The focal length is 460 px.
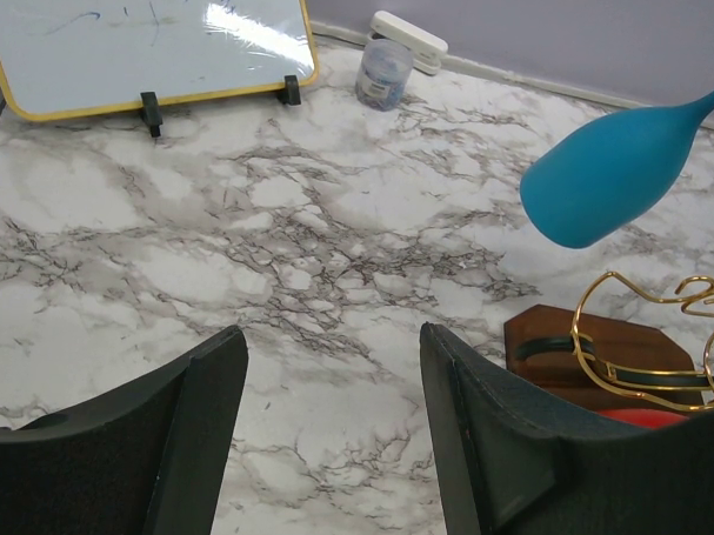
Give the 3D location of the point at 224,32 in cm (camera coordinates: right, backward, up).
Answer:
(-13.6, -47.1, 24.0)

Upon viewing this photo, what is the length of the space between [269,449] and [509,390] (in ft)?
0.997

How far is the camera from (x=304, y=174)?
485 mm

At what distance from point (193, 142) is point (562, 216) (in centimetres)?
35.5

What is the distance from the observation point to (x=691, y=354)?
0.499 metres

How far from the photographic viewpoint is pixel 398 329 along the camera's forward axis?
427 millimetres

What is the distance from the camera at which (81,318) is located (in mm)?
363

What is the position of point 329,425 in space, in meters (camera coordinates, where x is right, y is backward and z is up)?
(-0.022, -0.371, -0.128)

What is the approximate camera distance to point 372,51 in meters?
0.525

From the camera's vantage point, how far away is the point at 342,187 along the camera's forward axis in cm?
48.9

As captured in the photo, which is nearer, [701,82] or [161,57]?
[161,57]

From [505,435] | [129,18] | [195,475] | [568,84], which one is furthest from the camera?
[568,84]

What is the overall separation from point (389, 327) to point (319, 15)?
0.436 meters

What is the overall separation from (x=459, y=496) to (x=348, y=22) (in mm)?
641

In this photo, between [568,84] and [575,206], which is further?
[568,84]

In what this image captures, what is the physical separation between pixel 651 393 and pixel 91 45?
612 mm

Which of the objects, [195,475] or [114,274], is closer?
[195,475]

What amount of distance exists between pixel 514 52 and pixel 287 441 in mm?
599

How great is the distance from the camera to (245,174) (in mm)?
466

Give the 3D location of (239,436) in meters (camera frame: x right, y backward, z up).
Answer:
(-0.091, -0.351, -0.130)

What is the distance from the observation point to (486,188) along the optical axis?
1.775ft

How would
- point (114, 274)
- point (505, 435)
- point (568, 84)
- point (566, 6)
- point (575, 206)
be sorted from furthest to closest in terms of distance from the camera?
point (568, 84), point (566, 6), point (114, 274), point (575, 206), point (505, 435)

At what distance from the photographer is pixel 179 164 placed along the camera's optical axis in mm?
453
